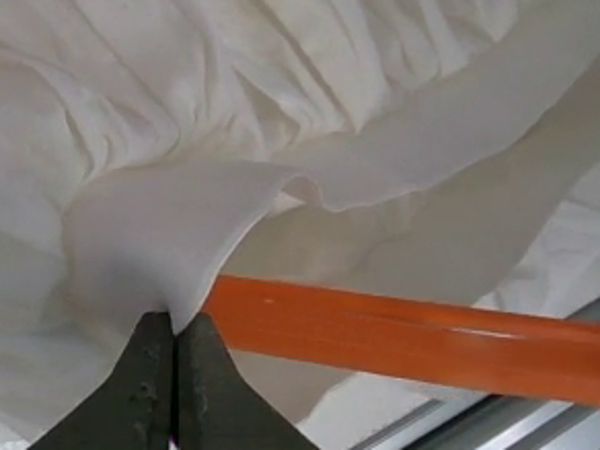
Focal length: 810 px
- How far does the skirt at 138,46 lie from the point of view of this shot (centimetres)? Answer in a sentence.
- The skirt at 138,46 has a depth from the camera of 25.6 cm.
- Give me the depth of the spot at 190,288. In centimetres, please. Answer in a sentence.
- Measured from the camera, the spot at 190,288 is 14.5 cm away.
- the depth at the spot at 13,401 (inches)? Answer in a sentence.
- From the viewpoint of this photo, the spot at 13,401 is 10.1 in away.
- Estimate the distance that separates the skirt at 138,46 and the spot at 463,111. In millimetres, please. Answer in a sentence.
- The direct distance between the skirt at 138,46 and the spot at 463,111 works out to 127 mm.
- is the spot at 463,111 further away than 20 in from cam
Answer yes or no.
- no
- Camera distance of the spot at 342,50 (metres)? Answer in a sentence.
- The z-distance from the camera to the spot at 342,50 is 0.285 m.
